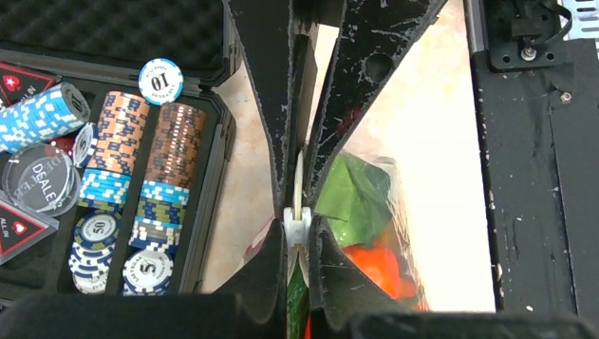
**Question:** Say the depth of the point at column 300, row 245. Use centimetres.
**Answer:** Along the camera's viewing axis, the point at column 300, row 245 is 11.4 centimetres out.

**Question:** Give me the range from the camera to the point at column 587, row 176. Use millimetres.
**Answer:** The point at column 587, row 176 lies at roughly 366 millimetres from the camera.

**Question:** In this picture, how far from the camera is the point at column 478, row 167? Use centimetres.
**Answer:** The camera is separated from the point at column 478, row 167 by 38.1 centimetres.

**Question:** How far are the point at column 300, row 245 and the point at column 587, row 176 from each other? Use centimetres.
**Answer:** The actual distance between the point at column 300, row 245 and the point at column 587, row 176 is close to 36.3 centimetres.

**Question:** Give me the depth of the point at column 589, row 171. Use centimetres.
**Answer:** Measured from the camera, the point at column 589, row 171 is 36.7 centimetres away.

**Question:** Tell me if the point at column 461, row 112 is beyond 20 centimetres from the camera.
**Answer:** yes

